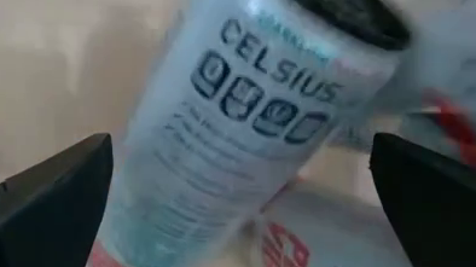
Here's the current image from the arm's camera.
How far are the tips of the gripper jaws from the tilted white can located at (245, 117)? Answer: 0.7 inches away.
